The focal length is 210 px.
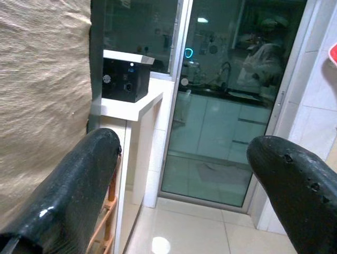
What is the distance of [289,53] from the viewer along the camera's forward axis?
1.10 m

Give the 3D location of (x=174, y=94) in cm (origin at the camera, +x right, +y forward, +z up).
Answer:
(3.9, 117.5, 15.8)

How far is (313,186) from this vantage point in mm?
64

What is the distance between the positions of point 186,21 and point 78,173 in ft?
3.69

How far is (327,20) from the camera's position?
3.052 feet

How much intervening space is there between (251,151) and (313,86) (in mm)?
1116

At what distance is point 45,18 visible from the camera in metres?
0.29

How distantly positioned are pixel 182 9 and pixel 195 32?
5.34 inches

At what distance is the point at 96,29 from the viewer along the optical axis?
447mm

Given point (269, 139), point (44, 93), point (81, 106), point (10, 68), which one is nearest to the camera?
point (269, 139)

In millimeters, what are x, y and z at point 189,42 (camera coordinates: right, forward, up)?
(119, 1139, 433)

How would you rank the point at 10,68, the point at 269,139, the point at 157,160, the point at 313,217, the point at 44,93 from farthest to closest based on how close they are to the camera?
the point at 157,160
the point at 44,93
the point at 10,68
the point at 269,139
the point at 313,217

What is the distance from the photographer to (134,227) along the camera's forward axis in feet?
3.84

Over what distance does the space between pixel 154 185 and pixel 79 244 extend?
4.187ft

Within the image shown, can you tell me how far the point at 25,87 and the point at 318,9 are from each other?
124.9 cm

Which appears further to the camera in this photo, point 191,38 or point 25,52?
point 191,38

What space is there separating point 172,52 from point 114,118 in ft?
1.85

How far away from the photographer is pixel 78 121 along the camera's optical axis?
0.43 metres

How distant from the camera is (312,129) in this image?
102.7cm

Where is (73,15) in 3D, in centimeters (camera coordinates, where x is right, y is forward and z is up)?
(-16.1, 35.5, 18.3)

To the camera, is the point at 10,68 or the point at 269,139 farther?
the point at 10,68

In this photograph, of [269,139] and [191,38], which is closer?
[269,139]

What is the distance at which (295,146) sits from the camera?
77 mm
